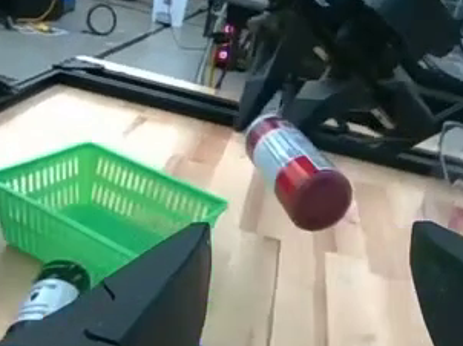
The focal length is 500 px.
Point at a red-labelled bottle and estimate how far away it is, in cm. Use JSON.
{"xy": [313, 187], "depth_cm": 24.6}
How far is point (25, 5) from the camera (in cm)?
382.5
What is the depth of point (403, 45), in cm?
29.3
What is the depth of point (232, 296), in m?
0.386
